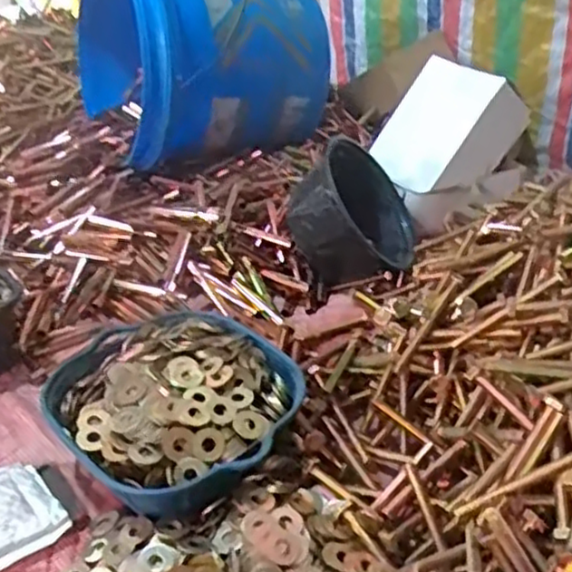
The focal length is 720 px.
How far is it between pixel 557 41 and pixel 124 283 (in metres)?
0.679

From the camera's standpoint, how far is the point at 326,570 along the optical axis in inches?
19.52

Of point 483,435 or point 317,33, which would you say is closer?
point 483,435

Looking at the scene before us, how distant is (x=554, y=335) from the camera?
55.8 centimetres

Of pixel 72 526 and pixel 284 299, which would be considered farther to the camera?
pixel 284 299

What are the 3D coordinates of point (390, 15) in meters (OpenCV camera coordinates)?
(0.177, -0.459, 1.231)

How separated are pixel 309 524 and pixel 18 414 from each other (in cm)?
29.1

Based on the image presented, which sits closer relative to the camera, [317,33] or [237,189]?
[237,189]

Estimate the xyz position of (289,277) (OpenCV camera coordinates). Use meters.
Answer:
(0.004, -0.009, 0.824)

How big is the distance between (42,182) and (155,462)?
55.4 cm

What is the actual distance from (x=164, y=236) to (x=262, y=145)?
0.217 meters

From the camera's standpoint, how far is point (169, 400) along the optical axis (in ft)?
1.847

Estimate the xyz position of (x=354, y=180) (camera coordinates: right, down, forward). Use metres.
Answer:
(0.080, -0.122, 0.838)

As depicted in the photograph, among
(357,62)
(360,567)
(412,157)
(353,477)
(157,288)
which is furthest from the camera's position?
(357,62)

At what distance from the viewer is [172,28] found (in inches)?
33.28

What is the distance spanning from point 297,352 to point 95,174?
422mm

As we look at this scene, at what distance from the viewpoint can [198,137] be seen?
3.037 ft

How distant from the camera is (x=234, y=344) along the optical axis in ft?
2.109

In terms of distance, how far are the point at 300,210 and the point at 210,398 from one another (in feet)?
0.954

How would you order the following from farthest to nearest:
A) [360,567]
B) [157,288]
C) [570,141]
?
[570,141] > [157,288] > [360,567]

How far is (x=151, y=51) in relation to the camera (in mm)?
833

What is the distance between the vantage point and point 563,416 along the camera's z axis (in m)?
0.484

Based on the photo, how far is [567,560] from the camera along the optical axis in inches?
17.21
